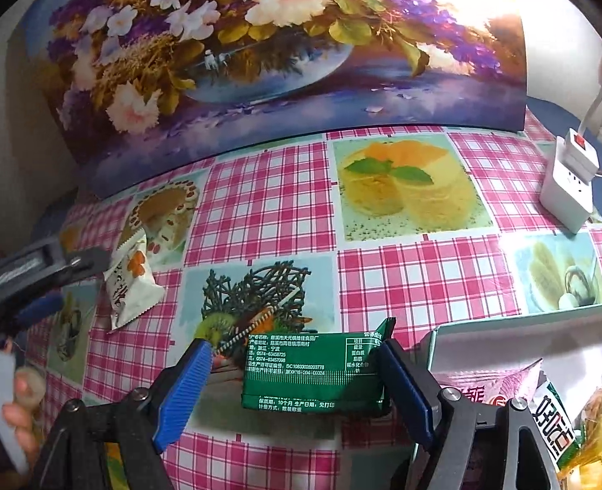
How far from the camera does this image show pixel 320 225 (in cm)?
18.6

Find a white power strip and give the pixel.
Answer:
[569,177]

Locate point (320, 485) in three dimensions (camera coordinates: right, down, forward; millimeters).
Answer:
(13, 131, 96)

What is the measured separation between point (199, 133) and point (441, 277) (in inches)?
10.54

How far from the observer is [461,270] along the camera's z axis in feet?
0.470

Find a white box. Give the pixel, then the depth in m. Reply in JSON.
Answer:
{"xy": [497, 324], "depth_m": 0.098}

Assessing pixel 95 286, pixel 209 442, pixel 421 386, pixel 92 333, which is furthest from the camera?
pixel 95 286

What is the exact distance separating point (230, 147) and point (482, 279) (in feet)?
0.868

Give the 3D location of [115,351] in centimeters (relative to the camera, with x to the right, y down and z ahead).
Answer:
(-16.5, 9.1, 17.1)

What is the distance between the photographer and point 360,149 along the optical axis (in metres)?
0.221

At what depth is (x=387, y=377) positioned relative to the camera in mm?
78

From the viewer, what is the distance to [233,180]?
238 millimetres

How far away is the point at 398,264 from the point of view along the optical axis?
0.513ft

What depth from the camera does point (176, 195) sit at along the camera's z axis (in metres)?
0.253

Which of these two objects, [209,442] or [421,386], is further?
[209,442]

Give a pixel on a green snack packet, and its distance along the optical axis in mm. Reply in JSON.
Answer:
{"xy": [314, 372], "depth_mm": 90}

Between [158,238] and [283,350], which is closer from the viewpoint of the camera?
[283,350]

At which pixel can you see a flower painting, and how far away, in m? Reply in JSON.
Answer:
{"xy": [270, 51], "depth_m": 0.189}

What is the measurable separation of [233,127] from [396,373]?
0.856 ft

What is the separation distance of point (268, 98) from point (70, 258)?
0.216 m

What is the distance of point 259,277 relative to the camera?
175mm
